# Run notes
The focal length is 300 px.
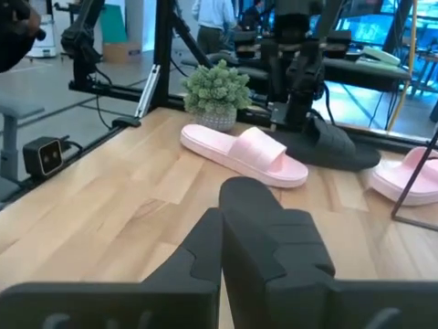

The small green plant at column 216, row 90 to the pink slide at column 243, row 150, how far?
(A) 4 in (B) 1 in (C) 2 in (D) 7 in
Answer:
D
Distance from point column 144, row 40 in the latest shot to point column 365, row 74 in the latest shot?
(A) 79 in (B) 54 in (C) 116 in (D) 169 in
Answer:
D
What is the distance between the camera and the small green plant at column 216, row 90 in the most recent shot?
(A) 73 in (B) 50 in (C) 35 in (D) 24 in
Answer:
D
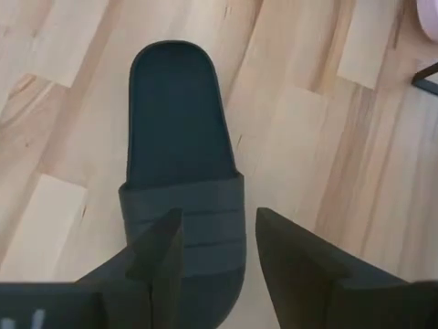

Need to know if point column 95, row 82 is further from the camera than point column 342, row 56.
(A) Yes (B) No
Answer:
B
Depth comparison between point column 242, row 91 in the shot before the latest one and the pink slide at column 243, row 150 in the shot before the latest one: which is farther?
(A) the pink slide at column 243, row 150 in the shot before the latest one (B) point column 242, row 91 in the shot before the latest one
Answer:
B
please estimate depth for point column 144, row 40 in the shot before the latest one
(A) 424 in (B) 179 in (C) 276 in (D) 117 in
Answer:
B
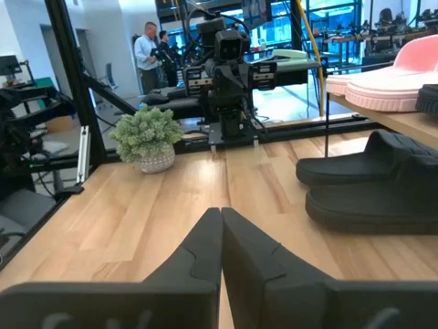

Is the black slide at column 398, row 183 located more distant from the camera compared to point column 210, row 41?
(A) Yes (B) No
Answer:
B
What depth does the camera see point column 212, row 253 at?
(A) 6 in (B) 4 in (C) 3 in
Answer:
C
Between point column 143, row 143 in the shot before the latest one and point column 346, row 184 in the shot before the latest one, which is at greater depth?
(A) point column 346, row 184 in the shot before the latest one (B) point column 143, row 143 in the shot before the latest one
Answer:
A
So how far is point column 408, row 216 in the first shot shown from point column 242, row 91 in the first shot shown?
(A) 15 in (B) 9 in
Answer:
A
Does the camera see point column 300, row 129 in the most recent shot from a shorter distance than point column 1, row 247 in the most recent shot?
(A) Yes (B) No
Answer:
B
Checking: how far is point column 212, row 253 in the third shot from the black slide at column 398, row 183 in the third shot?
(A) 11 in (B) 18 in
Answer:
B
